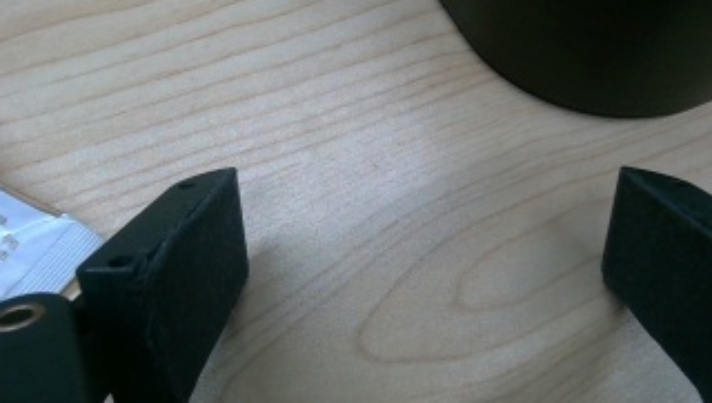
<question>How much distance separates the camera from the surface at 366,390?
[A] 50mm
[B] 90mm</question>
<answer>B</answer>
<question>How far off is the surface at 383,125 from whoever took this picture?
[A] 24mm
[B] 117mm
[C] 53mm
[D] 11mm</question>
<answer>B</answer>
<question>From where the camera stands, is the surface at 43,38 or the surface at 610,81 closer?
[A] the surface at 43,38
[B] the surface at 610,81</question>
<answer>B</answer>
<question>Work out how far the surface at 686,170 is from the camera's viewpoint.
[A] 54mm
[B] 28mm
[C] 211mm
[D] 107mm</question>
<answer>D</answer>
<question>How far does the surface at 92,177 lie from the point of view of this shot?
[A] 115mm
[B] 249mm
[C] 540mm
[D] 53mm</question>
<answer>A</answer>
<question>If I'm looking through this camera, how far away is the surface at 503,12?
[A] 53mm
[B] 107mm
[C] 75mm</question>
<answer>B</answer>
<question>I'd like to know the distance between the surface at 610,81 and the surface at 383,125.
[A] 75mm
[B] 52mm</question>
<answer>B</answer>
